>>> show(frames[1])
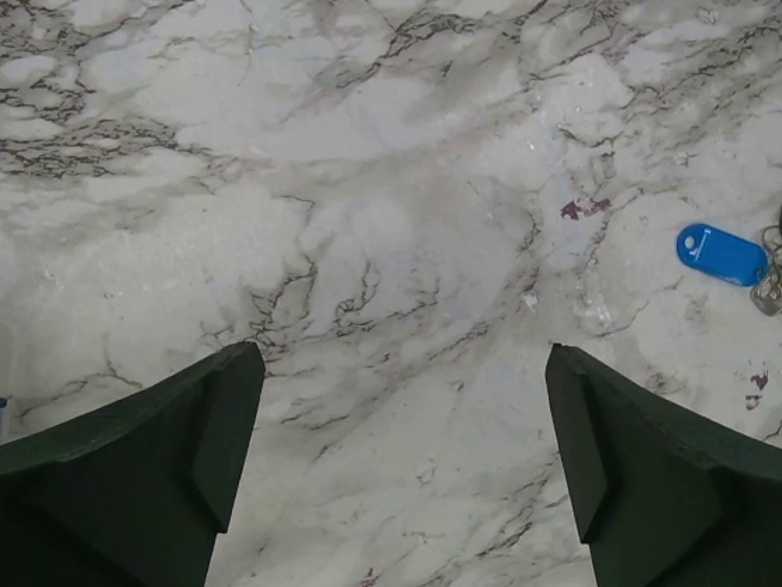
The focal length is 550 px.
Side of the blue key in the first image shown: right.
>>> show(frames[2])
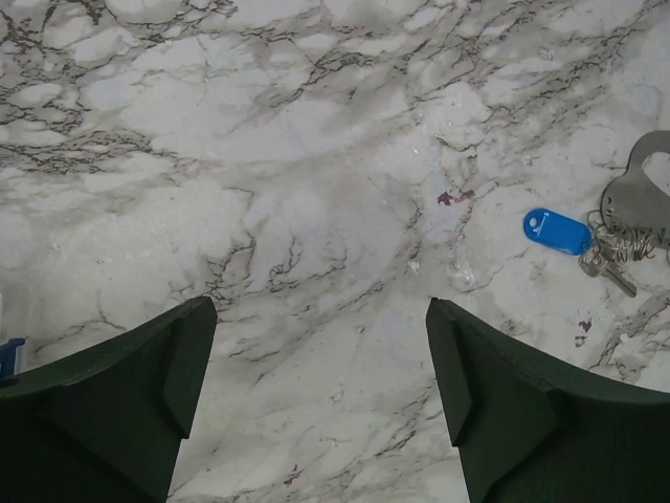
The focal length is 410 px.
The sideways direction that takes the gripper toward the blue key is right.
